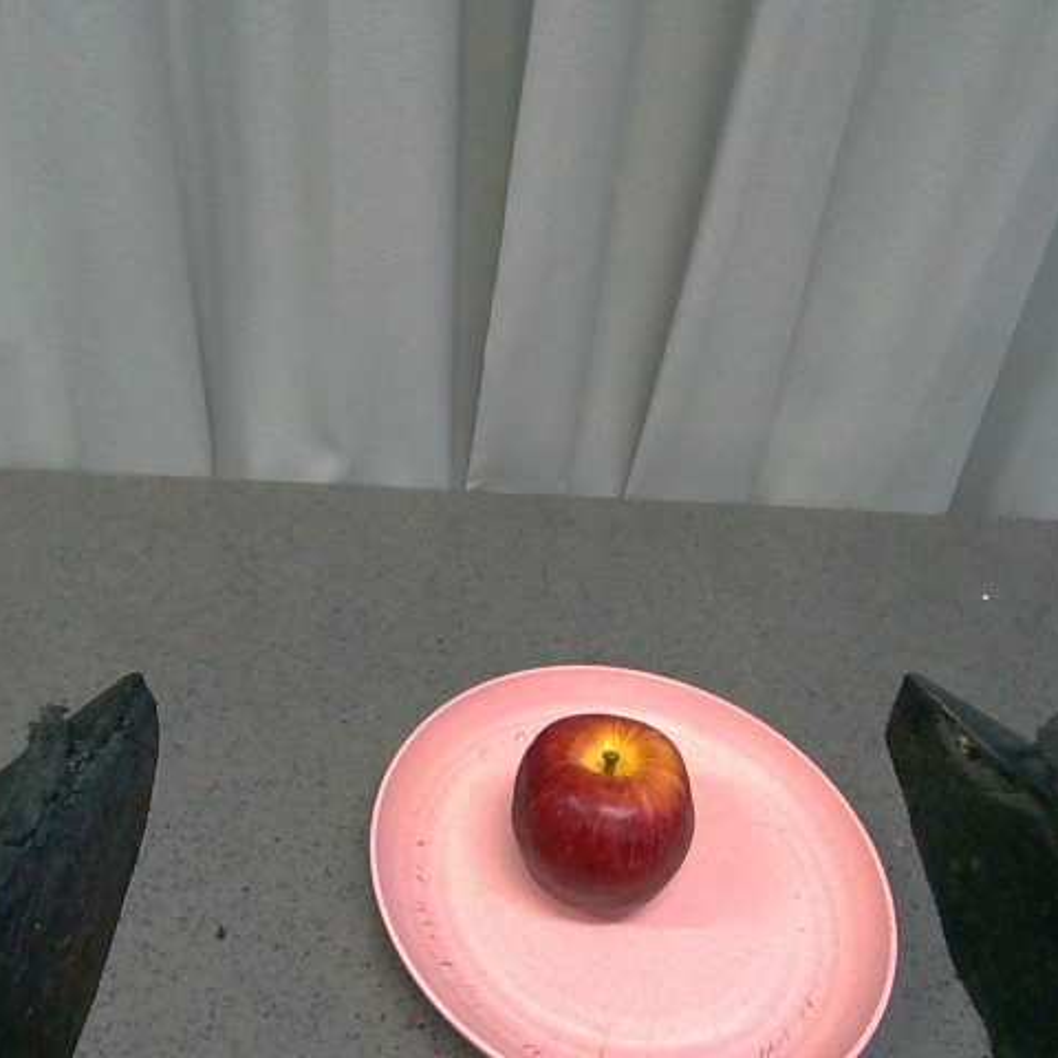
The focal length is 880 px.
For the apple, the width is 7.4 cm.
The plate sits 38.1 cm from the camera.
